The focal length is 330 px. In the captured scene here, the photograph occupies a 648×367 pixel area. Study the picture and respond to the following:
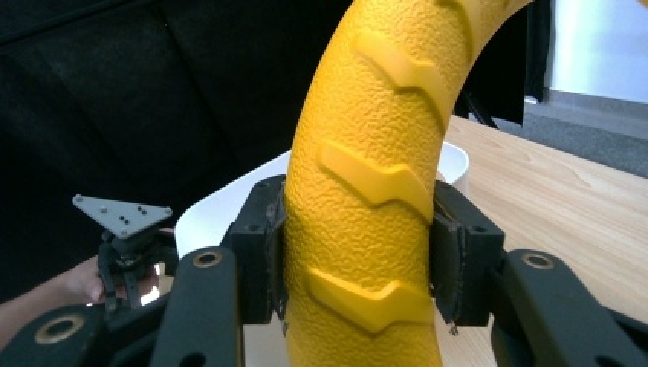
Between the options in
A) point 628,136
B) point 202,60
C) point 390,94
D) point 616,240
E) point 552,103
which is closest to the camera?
point 390,94

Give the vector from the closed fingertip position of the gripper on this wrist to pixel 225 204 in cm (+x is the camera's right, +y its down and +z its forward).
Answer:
(-11.7, 1.7, 25.4)

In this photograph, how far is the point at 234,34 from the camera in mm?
1240

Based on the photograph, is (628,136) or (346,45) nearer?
(346,45)

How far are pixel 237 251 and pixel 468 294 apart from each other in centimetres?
5.3

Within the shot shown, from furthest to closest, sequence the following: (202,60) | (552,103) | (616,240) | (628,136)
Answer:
(552,103) > (628,136) > (202,60) > (616,240)

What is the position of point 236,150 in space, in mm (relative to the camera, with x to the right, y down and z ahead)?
(-374, -139, 1425)

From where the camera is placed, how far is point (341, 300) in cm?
7.6

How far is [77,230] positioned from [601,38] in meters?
2.270

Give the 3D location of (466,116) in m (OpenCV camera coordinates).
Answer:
(0.652, -0.300, 1.504)

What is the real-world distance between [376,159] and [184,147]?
1360 mm

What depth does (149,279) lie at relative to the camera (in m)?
0.378

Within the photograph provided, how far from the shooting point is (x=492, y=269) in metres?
0.073

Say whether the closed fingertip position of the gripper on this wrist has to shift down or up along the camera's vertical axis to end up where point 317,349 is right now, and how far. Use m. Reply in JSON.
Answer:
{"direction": "down", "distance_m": 0.033}

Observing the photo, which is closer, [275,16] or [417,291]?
[417,291]

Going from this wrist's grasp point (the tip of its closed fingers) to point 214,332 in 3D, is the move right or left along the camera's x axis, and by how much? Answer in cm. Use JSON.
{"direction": "left", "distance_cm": 2.6}

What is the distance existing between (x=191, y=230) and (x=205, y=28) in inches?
42.61

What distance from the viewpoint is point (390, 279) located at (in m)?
0.076

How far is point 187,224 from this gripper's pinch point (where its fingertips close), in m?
0.274

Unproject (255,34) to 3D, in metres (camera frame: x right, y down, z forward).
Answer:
(-0.259, -0.572, 1.273)

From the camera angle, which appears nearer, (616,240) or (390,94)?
(390,94)

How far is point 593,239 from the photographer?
0.345m

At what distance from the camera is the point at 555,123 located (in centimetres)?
155.9

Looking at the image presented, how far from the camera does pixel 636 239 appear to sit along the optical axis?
331 mm

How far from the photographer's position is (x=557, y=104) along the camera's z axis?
1.654 meters

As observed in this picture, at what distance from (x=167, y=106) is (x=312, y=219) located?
51.64 inches

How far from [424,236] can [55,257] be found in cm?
164.2
